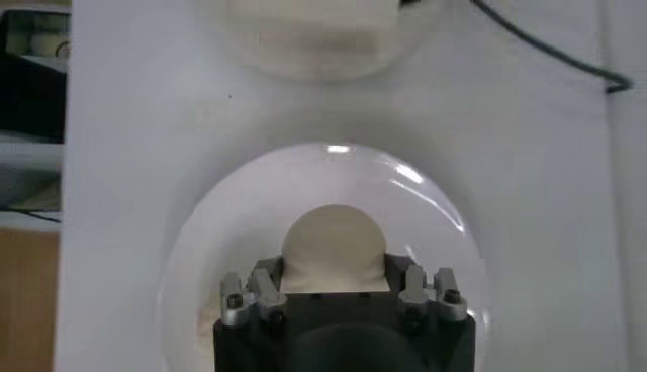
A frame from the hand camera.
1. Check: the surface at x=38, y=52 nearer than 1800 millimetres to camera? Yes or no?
Yes
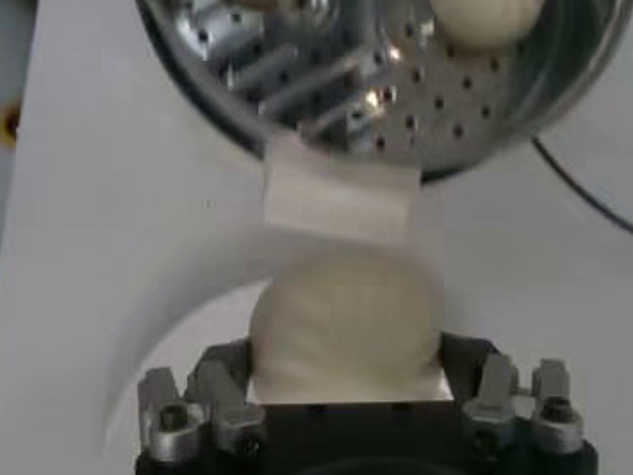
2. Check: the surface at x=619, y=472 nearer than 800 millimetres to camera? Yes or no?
Yes
